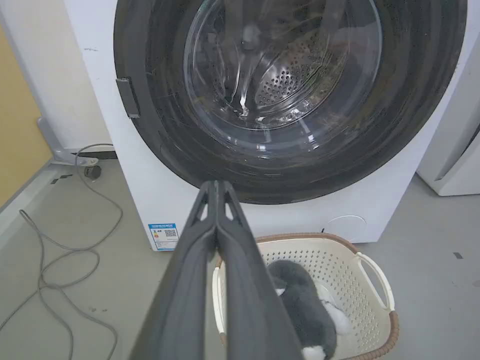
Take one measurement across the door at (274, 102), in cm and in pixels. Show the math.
Real size ≈ 48.3 cm
Edges: (122, 102), (438, 102)
Size in pixels = 438 - 122 = 316 px
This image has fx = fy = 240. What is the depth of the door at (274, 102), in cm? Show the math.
Distance = focal length × real size / size in pixels = 240 × 48.3 / 316 = 36.7 cm
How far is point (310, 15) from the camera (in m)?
0.360
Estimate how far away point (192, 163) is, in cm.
45.3
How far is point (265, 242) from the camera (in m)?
0.534
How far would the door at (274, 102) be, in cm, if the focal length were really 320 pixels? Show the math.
Distance = focal length × real size / size in pixels = 320 × 48.3 / 316 = 48.9 cm
